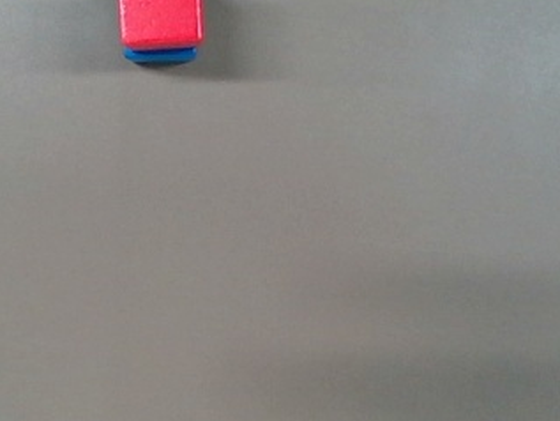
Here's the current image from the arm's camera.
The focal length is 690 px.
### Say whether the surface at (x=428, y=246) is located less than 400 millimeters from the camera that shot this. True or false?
False.

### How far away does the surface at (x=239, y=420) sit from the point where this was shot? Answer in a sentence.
I'd estimate 553 millimeters.

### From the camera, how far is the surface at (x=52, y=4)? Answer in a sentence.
It's roughly 486 millimeters from the lens.

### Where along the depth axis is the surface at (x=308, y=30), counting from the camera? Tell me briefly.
Somewhere near 511 millimeters.

